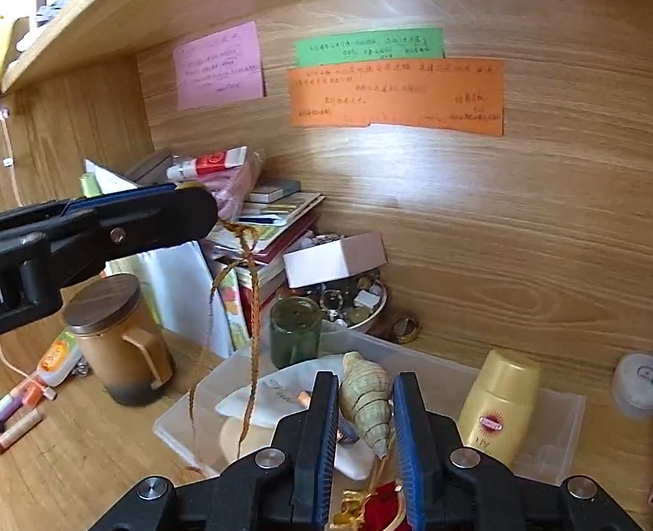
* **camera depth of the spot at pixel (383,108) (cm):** 32.0
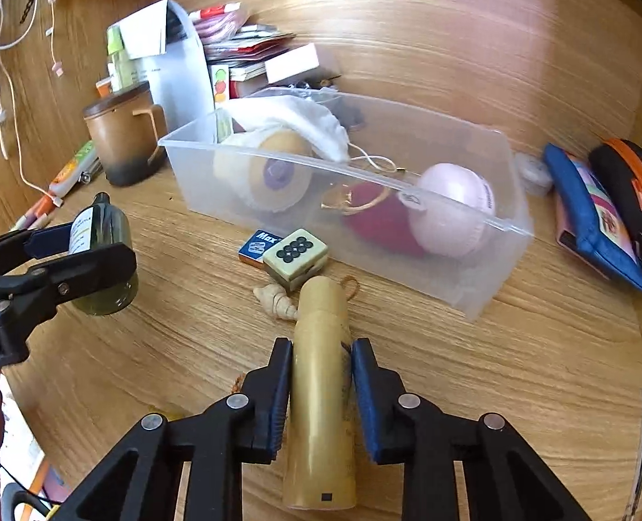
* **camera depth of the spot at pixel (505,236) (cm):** 11.4
